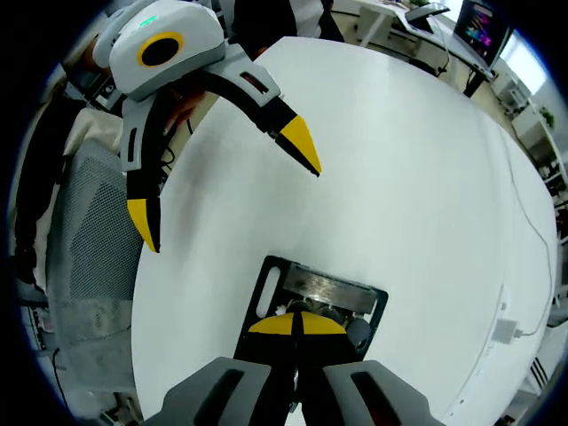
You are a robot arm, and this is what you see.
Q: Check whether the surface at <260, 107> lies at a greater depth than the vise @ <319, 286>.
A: no
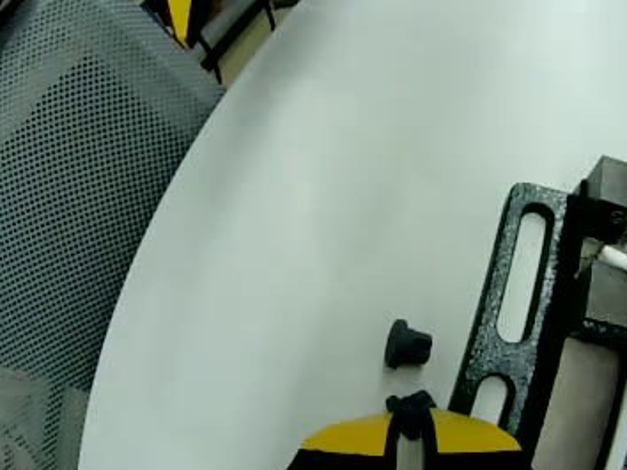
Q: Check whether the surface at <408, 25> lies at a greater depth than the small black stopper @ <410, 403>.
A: yes
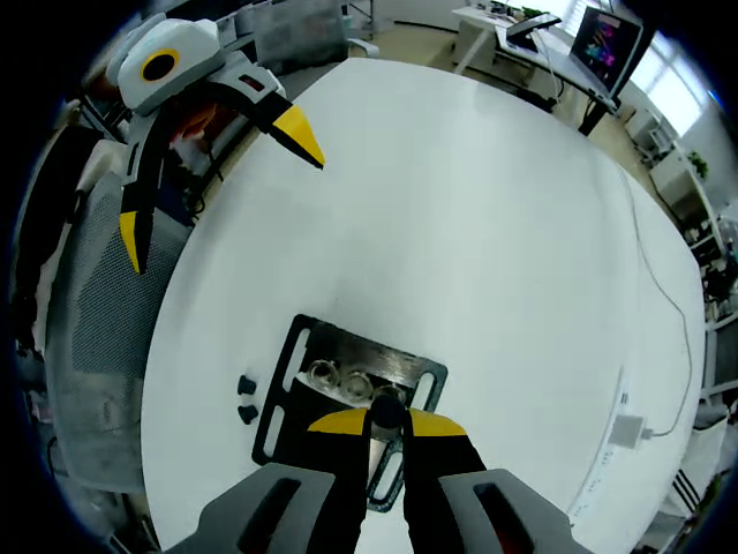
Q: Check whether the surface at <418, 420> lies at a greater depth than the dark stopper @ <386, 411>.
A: no
